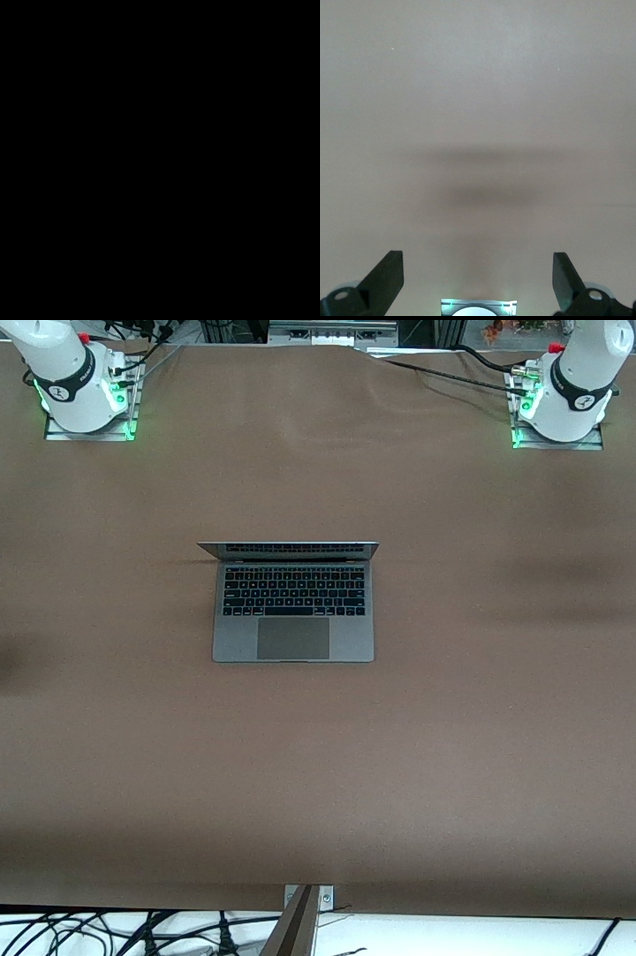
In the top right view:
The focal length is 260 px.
Input: how far away is the surface at (368, 50) from the camera in this shot
I need it in cm.
Output: Roughly 51.6 cm
Input: How far does the surface at (446, 58) lie from the point of view of this shot? I need it in cm.
Output: Roughly 50.9 cm
Input: Is the separation between the surface at (435, 96) and the camera under 80 cm?
Output: Yes
Input: For the surface at (416, 84) and the surface at (344, 278), whose distance to the camera is larger?
Output: The surface at (344, 278)
